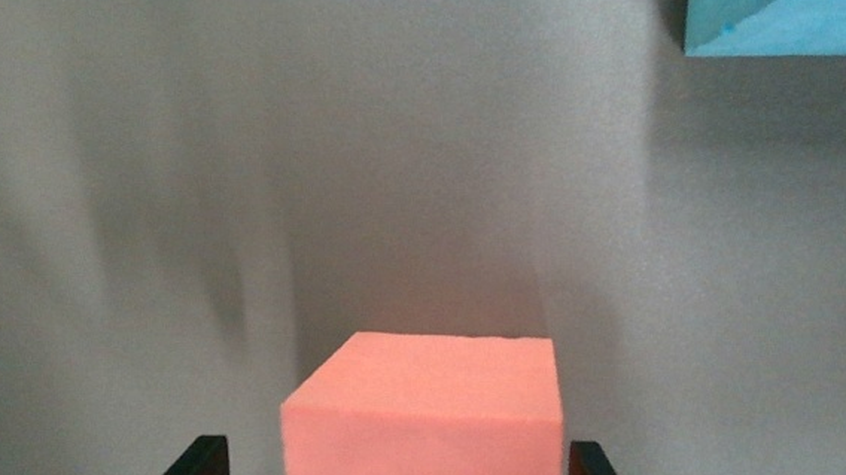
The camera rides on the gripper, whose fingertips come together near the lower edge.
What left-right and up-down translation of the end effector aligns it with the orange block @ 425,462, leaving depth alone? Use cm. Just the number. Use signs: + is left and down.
(-0.8, -2.1)
